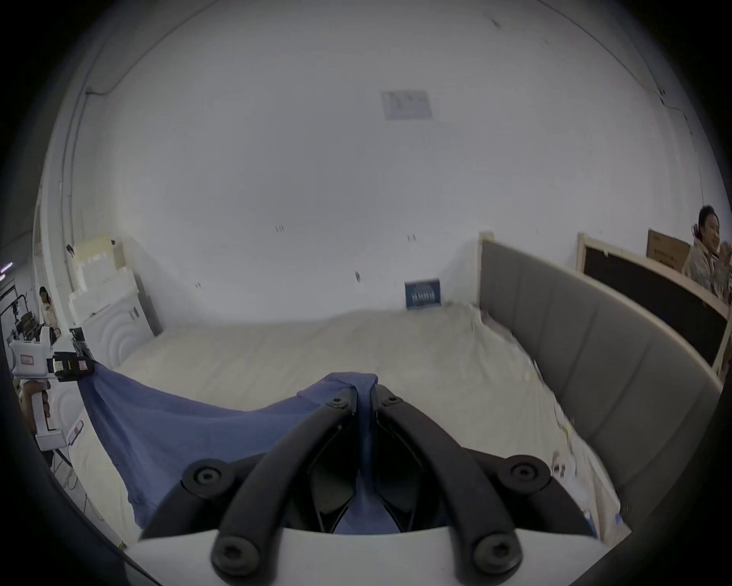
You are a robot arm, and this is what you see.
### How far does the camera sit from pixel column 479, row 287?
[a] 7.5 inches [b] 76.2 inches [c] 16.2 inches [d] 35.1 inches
d

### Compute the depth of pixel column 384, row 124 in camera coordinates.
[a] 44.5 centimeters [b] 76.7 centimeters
b

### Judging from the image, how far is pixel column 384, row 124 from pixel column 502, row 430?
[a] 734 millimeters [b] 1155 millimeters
b

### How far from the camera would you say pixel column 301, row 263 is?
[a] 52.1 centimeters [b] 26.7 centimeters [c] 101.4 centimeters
c

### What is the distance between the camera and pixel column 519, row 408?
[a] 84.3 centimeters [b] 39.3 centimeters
b

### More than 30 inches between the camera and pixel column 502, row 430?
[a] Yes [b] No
b

